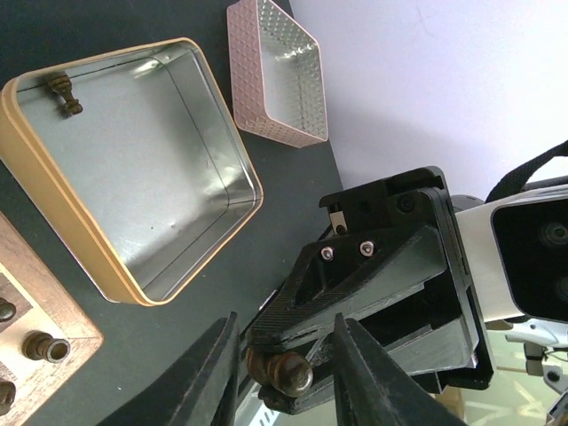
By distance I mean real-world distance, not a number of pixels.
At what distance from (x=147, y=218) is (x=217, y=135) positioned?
0.12 m

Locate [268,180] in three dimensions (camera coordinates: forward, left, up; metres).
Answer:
(0.500, 0.024, 0.050)

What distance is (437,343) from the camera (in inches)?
5.01

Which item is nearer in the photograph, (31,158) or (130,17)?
(31,158)

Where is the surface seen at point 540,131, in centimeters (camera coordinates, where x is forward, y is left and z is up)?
(56.6, -42.0, 13.8)

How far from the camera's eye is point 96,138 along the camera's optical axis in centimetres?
29.2

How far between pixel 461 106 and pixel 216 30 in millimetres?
427

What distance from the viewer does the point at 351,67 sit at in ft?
2.14

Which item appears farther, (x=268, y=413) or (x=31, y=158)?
(x=268, y=413)

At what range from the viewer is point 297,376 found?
0.327ft

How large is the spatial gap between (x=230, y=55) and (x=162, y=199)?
0.23 metres

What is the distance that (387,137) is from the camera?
680 millimetres

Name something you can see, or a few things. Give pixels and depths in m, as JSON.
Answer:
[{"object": "metal tin", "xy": [53, 177], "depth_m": 0.221}]

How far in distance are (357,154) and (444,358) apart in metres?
0.63

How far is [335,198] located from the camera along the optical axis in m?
0.18

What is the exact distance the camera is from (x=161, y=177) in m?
0.34

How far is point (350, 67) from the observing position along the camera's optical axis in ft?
2.15

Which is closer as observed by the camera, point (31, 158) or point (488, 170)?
point (31, 158)
